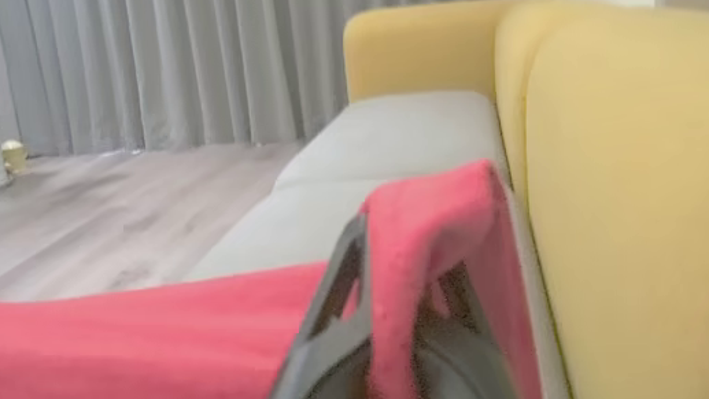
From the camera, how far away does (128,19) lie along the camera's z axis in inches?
145.46

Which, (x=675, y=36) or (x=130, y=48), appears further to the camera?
(x=130, y=48)

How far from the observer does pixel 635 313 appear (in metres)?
0.451

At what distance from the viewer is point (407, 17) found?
2.627 meters

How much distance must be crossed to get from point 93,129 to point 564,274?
358.5 centimetres

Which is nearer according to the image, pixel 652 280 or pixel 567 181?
pixel 652 280

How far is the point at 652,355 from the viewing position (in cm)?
41.0

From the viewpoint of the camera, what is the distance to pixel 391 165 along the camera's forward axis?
1.520 m

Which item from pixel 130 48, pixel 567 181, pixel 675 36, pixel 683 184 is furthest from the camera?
pixel 130 48

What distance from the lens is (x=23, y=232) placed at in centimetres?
258.1

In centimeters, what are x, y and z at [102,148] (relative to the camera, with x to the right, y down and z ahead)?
(-144.0, -29.2, 392.6)

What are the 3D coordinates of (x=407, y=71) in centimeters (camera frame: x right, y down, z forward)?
(21.1, -50.4, 264.5)

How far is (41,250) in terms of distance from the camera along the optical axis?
2.366 m

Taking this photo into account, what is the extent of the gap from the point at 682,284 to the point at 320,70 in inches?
132.14

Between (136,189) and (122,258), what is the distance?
89.3 cm

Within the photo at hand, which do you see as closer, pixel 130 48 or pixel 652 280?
pixel 652 280

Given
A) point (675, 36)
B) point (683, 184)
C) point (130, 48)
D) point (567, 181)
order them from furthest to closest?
point (130, 48) > point (567, 181) > point (675, 36) > point (683, 184)

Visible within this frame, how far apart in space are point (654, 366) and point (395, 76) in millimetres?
2338

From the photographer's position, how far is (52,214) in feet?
9.213

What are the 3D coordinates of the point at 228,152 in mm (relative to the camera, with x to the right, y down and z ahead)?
(-659, -245, 3571)

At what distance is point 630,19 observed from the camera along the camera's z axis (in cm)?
90.5

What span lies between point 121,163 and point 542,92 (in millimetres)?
2922

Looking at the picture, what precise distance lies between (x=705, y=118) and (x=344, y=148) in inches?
53.06
